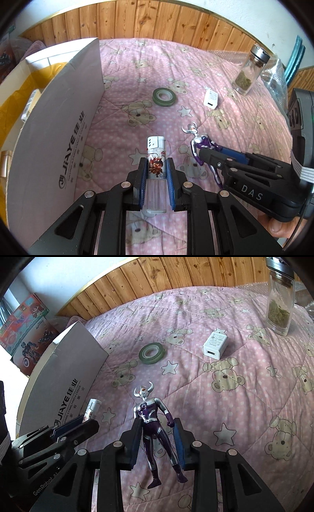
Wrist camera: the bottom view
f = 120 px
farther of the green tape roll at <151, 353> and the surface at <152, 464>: green tape roll at <151, 353>
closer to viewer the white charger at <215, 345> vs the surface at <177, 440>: surface at <177, 440>
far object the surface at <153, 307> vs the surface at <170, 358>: surface at <153, 307>
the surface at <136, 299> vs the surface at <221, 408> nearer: surface at <221, 408>
